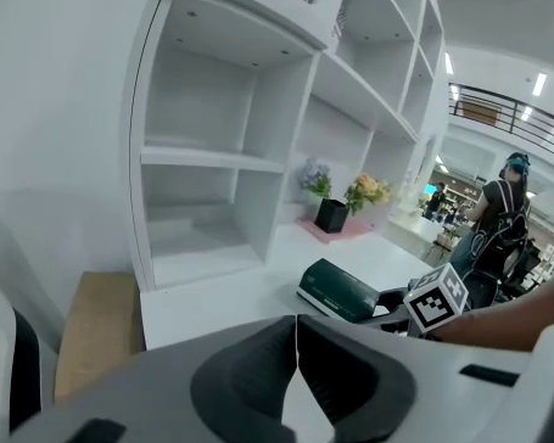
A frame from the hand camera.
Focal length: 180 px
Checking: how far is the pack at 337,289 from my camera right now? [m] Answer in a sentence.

I'd estimate 0.337 m.

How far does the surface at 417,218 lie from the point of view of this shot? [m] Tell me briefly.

Looks like 1.556 m.

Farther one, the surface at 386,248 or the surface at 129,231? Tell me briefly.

The surface at 386,248, by depth.

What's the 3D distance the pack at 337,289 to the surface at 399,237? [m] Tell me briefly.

roughly 1.230 m

